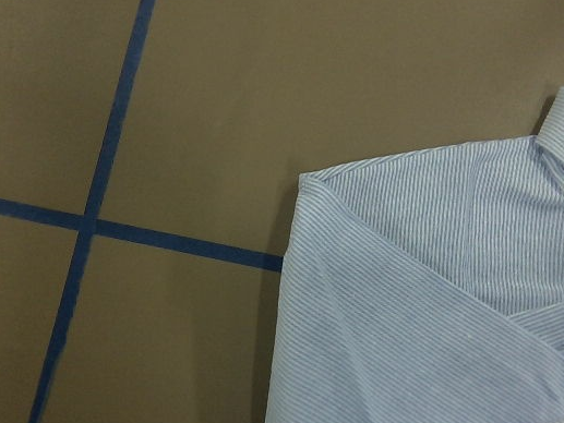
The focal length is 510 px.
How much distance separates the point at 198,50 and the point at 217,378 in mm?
210

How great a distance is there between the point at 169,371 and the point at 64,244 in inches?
3.98

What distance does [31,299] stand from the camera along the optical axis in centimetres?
31.0

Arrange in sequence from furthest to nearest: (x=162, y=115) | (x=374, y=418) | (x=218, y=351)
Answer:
1. (x=162, y=115)
2. (x=218, y=351)
3. (x=374, y=418)

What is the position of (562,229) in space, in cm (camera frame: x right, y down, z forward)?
(17.8, 1.1, 31.8)

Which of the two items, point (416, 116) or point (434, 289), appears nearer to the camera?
point (434, 289)

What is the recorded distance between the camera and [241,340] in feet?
1.013

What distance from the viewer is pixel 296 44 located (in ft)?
1.116

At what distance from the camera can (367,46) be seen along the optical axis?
0.341 metres

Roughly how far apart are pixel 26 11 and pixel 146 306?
0.209 meters

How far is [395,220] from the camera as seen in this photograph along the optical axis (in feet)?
1.030

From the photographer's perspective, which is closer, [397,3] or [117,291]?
[117,291]

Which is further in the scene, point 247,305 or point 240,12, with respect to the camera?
point 240,12

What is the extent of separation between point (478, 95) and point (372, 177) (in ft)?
0.302

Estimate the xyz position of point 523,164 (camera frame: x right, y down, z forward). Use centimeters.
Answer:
(15.6, -3.1, 32.6)

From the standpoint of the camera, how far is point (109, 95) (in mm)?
332

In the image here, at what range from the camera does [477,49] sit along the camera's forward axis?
341 millimetres

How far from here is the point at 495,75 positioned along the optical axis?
33.9cm

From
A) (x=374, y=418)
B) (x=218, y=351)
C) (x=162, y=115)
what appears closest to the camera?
(x=374, y=418)

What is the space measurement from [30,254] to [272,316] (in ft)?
0.504

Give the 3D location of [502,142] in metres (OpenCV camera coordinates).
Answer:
(0.143, -0.045, 0.329)

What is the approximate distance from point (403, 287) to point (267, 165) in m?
0.114

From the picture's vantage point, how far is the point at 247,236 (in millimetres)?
318
